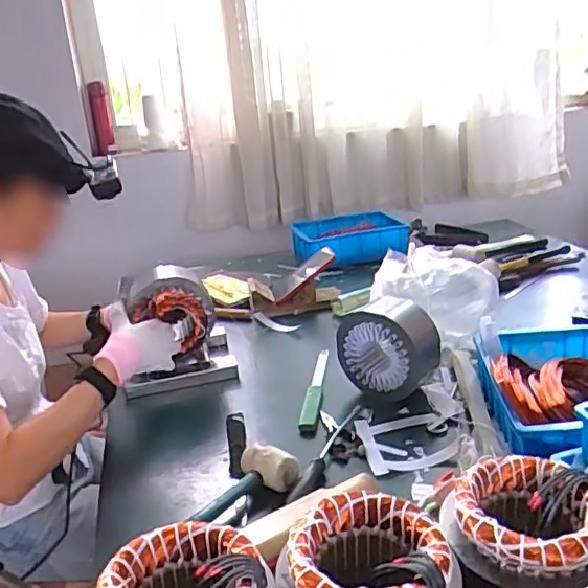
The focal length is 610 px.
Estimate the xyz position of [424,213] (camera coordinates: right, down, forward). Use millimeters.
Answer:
(477, -293, 2235)

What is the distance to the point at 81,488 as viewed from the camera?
110.1 cm

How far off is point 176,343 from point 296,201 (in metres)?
1.17

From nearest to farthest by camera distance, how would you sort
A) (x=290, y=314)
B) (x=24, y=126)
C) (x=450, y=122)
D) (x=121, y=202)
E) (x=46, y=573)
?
(x=24, y=126) → (x=46, y=573) → (x=290, y=314) → (x=121, y=202) → (x=450, y=122)

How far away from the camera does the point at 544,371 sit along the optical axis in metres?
0.86

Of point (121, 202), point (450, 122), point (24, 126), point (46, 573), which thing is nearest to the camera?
point (24, 126)

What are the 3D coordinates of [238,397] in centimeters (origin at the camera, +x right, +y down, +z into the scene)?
(-9.8, 18.0, 106.4)

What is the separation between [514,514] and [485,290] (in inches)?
23.03

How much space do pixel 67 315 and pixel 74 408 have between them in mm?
451

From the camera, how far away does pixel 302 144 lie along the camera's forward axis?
2028 millimetres

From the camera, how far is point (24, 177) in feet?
2.93

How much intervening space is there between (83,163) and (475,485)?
31.19 inches

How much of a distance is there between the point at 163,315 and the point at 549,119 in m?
1.52

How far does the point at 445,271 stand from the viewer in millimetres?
1064

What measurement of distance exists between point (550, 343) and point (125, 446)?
0.70 metres

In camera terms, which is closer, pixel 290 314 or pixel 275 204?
pixel 290 314

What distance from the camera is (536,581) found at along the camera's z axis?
0.50 m

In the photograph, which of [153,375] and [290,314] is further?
[290,314]

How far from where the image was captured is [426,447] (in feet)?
2.83

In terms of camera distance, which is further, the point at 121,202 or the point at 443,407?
the point at 121,202

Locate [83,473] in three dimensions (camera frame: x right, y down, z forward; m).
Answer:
(-0.388, 0.330, 1.122)

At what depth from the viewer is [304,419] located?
941 mm

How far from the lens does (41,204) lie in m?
0.92
